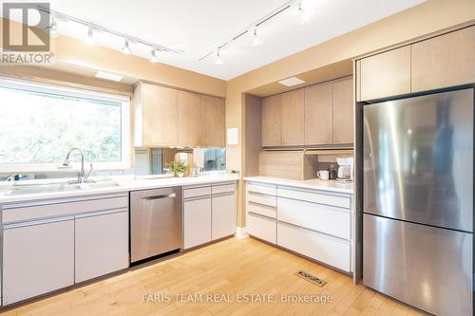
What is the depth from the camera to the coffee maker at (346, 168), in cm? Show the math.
Edge pixels: (345, 157), (345, 181)
Physical size across the view ~ 30.7 cm
Size in pixels = 181 - 157 = 24 px
Focal length ~ 210 px
Depth = focal length * physical size / size in pixels = 210 * 30.7 / 24 = 268.6 cm
